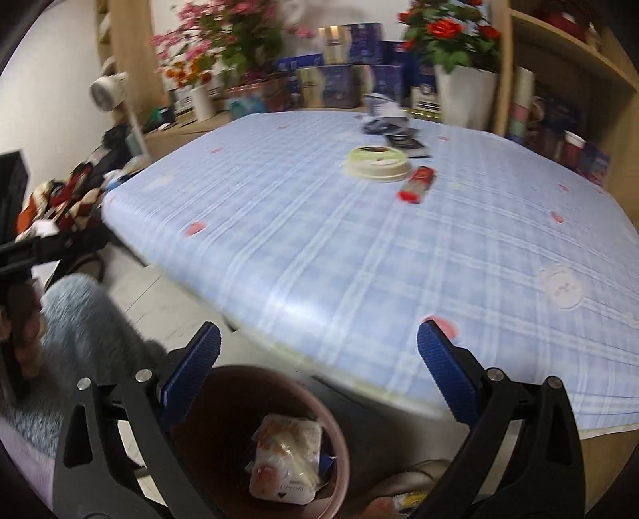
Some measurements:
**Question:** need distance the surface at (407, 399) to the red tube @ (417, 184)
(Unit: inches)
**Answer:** about 8.8 in

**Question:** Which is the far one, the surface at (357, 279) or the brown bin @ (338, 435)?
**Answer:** the brown bin @ (338, 435)

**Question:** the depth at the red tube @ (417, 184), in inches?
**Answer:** about 10.2 in

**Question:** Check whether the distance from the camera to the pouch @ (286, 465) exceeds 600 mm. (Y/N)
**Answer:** N

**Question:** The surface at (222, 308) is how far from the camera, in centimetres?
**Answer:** about 19.6 cm

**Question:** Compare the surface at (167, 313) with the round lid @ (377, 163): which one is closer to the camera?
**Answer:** the round lid @ (377, 163)

